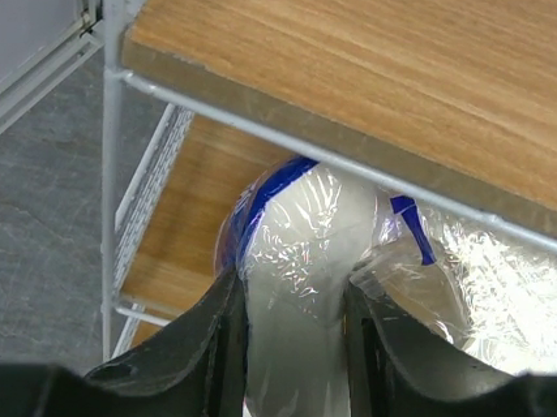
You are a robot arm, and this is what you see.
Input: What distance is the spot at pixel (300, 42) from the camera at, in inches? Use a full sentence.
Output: In camera coordinates, the spot at pixel (300, 42) has a depth of 4.5 in.
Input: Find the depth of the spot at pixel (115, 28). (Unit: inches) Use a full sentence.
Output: Relative to the camera, the spot at pixel (115, 28) sits at a depth of 3.9 in.
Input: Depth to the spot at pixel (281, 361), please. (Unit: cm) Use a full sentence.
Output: Relative to the camera, the spot at pixel (281, 361) sits at a depth of 12.9 cm.
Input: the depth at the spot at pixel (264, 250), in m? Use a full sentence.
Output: The distance between the lens and the spot at pixel (264, 250) is 0.125 m.
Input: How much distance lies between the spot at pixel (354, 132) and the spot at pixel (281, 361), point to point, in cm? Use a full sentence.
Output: The direct distance between the spot at pixel (354, 132) and the spot at pixel (281, 361) works out to 6.1 cm.
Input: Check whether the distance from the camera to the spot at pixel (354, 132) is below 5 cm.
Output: no
